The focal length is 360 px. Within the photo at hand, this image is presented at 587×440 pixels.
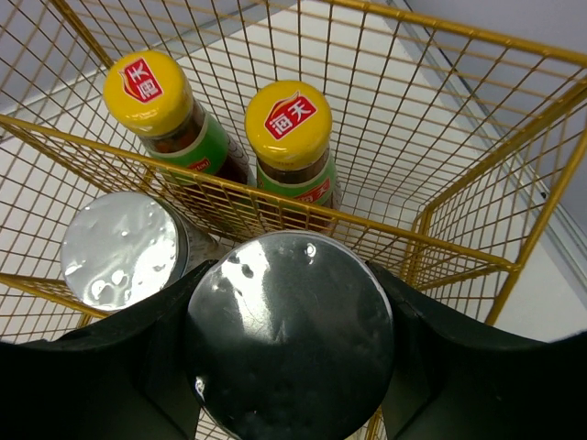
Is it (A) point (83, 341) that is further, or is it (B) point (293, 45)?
(B) point (293, 45)

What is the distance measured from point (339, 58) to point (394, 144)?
0.381 ft

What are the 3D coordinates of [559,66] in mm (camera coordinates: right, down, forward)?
(236, -134, 314)

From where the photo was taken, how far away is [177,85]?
13.7 cm

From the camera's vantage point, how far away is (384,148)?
14.08 inches

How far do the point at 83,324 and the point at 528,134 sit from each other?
14.66 inches

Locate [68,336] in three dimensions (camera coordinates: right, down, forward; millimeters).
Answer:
(-46, 25, 74)

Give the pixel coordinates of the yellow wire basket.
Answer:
(440, 247)

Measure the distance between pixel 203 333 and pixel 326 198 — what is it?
10.9 cm

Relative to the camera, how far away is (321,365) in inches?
3.48

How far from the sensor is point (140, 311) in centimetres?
9.3

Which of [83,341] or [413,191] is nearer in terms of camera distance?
[83,341]

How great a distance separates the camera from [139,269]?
0.535ft

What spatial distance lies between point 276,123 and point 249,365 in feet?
0.27

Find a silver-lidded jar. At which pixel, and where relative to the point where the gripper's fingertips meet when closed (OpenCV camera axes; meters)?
(289, 339), offset (0.000, 0.009, -0.059)

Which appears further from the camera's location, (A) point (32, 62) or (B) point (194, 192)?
(A) point (32, 62)

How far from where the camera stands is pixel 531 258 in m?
0.33

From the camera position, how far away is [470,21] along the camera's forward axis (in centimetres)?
37.8

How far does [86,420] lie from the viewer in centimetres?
6.2
